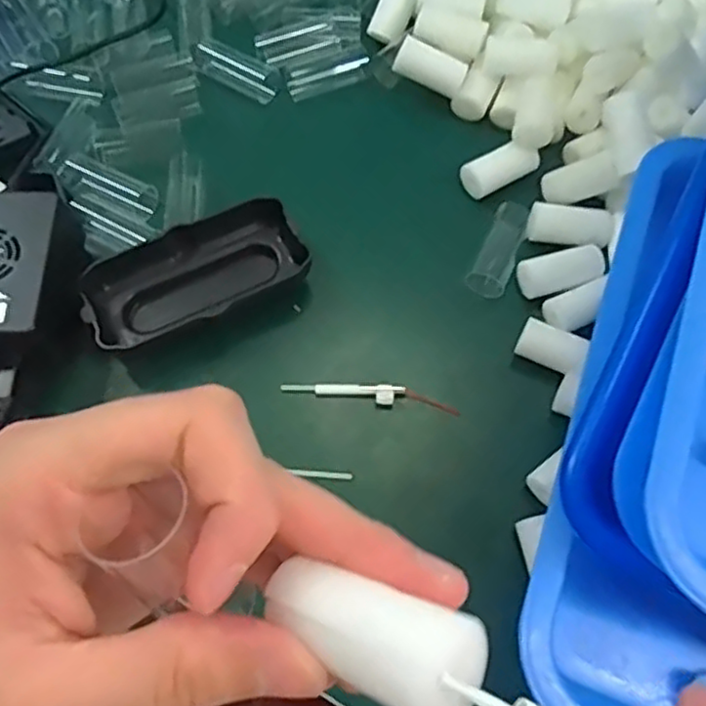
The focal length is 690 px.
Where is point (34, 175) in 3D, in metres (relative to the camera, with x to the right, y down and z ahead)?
(-0.174, -0.097, 0.377)

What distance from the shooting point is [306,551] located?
0.14 m

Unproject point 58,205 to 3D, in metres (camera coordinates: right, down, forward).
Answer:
(-0.143, -0.072, 0.334)

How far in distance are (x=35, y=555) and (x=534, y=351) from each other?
0.858ft

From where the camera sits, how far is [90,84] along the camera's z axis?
41.1 cm

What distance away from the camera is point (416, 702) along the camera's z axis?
0.393ft

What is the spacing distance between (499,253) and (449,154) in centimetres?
8.0

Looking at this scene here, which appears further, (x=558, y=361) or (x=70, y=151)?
(x=70, y=151)

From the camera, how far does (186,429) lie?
0.13m

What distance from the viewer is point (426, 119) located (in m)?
0.41

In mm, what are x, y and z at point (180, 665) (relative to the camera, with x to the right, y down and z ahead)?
(-32, 58, 128)

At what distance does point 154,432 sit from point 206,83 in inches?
13.48

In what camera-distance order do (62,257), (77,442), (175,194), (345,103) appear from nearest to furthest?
(77,442), (62,257), (175,194), (345,103)

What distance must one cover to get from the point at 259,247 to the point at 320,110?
108 millimetres

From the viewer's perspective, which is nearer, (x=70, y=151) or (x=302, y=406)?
(x=302, y=406)

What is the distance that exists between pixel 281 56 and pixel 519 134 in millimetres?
154

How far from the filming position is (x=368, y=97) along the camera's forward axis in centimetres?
42.2

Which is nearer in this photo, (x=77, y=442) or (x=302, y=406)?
(x=77, y=442)

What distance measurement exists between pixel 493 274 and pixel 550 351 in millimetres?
50

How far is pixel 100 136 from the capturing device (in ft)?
1.29

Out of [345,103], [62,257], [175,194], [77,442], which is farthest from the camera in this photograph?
[345,103]

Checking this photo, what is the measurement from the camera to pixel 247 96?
416 mm

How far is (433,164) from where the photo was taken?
0.40 m
